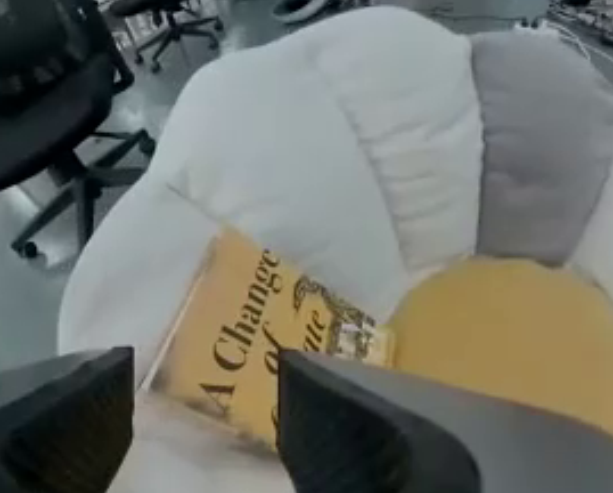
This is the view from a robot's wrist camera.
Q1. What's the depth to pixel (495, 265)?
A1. 21.3 inches

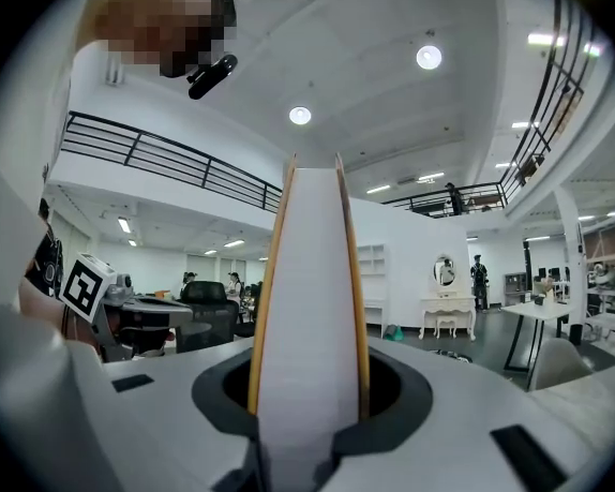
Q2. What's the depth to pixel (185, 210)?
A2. 96.4 inches

